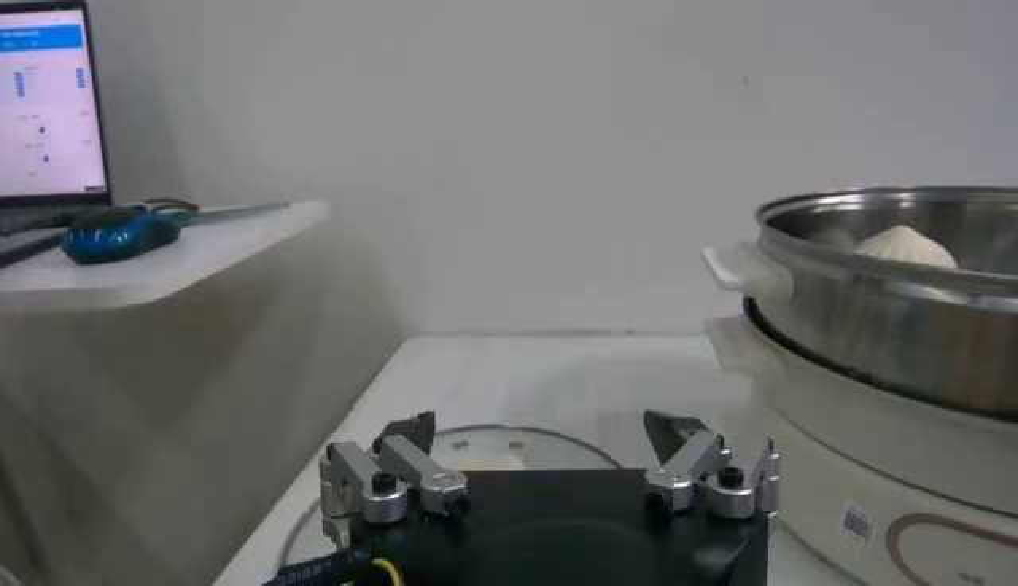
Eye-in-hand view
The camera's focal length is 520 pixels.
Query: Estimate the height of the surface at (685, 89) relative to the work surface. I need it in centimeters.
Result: It's 31.5cm up.
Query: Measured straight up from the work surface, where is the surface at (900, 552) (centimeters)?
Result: It's 5.8cm up.
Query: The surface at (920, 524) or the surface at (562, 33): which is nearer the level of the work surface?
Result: It's the surface at (920, 524).
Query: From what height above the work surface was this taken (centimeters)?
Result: It's 30.7cm up.
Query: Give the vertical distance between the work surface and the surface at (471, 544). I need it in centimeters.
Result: Its height is 21.4cm.
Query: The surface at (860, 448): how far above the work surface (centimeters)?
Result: Its height is 11.0cm.
